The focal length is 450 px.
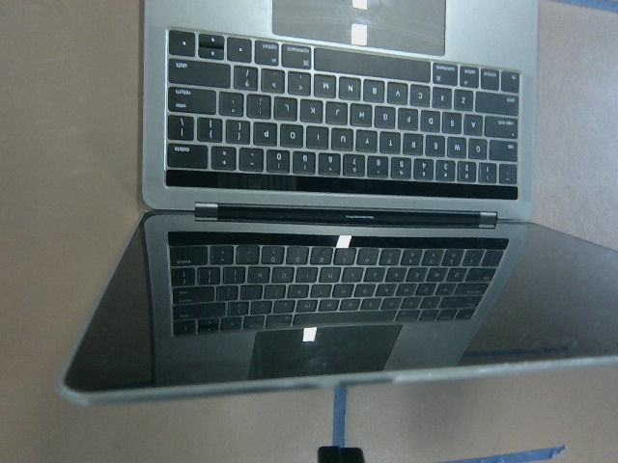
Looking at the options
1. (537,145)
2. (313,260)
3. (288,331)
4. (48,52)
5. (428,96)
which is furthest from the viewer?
(537,145)

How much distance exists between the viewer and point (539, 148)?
385mm

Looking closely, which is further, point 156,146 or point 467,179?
point 467,179

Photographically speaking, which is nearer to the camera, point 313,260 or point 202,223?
point 313,260

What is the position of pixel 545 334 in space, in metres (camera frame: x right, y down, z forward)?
(0.086, 0.037, 0.164)

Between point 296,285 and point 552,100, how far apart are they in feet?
1.043

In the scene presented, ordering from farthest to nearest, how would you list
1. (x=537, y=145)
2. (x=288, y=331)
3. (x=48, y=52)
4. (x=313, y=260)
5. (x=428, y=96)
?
(x=537, y=145) → (x=428, y=96) → (x=48, y=52) → (x=313, y=260) → (x=288, y=331)

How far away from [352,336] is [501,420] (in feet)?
0.988

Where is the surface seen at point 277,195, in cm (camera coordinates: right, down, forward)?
(-2.3, -2.8, 32.0)

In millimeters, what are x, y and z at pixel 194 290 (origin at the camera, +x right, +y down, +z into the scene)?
(-46, 23, 181)

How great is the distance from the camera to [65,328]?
0.296 metres

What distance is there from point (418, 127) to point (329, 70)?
0.081 meters

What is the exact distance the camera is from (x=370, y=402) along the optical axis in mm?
352

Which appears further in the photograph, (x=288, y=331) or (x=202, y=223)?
(x=202, y=223)

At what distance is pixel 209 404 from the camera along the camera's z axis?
12.63 inches

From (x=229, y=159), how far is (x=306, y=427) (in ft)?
0.680

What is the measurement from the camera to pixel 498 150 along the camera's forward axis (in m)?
0.365

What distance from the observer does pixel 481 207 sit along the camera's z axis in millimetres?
362

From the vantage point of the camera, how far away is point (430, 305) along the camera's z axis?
186mm

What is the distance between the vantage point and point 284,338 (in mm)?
149

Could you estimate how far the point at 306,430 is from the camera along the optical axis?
1.113ft

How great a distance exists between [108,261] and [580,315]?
27.4 cm

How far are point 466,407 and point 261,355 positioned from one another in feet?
0.983
